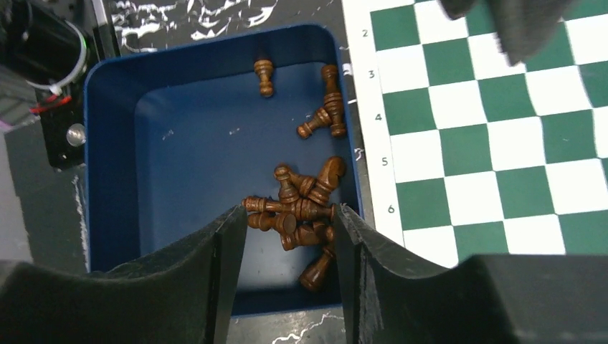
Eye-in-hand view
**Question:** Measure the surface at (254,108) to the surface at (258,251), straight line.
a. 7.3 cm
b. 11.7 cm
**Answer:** b

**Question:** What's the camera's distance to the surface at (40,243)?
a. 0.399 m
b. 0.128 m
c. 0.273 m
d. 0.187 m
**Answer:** c

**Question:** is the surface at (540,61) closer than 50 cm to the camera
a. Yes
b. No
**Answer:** a

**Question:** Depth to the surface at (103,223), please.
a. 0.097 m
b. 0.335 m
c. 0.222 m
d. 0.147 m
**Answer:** c

